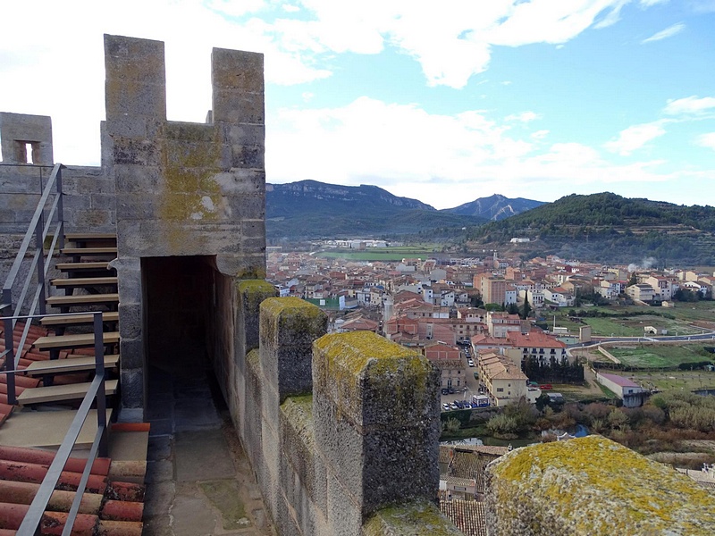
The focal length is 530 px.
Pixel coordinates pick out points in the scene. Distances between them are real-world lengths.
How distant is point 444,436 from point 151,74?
117ft

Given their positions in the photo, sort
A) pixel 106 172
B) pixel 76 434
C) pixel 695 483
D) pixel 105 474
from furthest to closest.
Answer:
pixel 106 172 > pixel 105 474 > pixel 76 434 > pixel 695 483

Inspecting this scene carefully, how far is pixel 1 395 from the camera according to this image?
393 centimetres

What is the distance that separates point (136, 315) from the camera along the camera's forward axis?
4586 millimetres

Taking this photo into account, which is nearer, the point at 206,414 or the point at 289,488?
the point at 289,488

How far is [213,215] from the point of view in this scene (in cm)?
466

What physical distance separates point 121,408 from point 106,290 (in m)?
1.51

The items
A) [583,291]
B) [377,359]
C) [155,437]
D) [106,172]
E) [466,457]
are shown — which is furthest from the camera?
[583,291]

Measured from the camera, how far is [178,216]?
453 cm

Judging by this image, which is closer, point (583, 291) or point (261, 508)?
point (261, 508)

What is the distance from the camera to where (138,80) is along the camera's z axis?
4.35m

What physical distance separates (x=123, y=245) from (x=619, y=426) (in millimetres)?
41649

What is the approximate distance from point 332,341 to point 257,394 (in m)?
1.78

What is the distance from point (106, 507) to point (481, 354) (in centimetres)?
4805

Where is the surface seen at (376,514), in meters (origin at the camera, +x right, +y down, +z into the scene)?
(0.07, 0.85, 1.82)

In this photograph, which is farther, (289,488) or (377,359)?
(289,488)

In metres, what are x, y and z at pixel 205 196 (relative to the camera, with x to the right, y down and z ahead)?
(-1.32, -0.62, 4.60)

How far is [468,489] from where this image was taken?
23266 millimetres

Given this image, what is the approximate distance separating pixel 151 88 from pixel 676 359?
60.3 m

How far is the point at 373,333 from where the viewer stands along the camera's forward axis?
219 cm

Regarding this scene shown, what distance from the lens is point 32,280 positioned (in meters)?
5.76

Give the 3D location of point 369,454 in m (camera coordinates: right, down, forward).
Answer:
(0.04, 0.64, 1.82)

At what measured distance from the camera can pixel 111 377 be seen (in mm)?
4688
